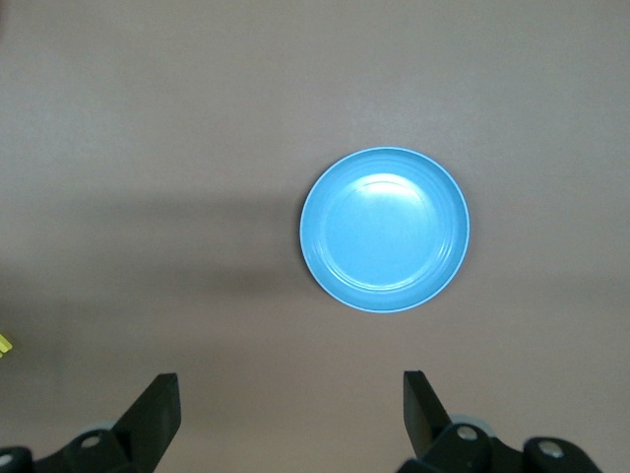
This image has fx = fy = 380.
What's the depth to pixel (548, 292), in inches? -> About 18.7 inches.
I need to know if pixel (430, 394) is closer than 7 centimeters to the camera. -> No.
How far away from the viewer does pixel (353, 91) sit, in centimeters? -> About 44.3 centimeters.
